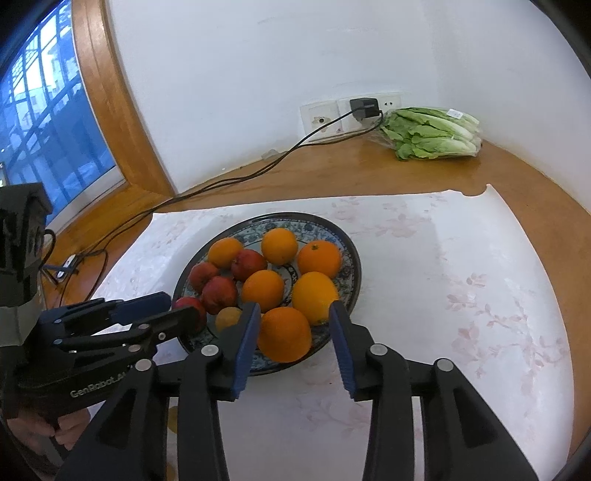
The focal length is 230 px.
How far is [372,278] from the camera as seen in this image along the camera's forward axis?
7.32 inches

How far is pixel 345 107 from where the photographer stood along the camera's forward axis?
447mm

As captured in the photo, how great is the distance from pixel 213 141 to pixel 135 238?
10.44 inches

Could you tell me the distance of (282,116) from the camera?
44.0cm

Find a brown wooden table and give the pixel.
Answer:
(536,207)

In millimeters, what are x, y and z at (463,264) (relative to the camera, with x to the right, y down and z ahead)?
(150, 14, 163)

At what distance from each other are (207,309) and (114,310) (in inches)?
3.18

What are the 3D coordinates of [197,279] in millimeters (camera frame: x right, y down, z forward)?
(-90, 28, 192)

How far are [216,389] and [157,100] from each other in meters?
0.520

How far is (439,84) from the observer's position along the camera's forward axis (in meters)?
0.420

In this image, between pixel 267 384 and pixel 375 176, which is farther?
pixel 375 176

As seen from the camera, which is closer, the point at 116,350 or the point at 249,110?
the point at 116,350

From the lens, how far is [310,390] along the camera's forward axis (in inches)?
5.21

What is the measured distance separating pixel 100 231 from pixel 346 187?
1.989 feet

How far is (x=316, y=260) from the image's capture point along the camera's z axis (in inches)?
6.81

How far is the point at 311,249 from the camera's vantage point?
179 mm

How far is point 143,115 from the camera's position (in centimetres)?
34.0

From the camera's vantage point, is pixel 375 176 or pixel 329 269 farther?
pixel 375 176
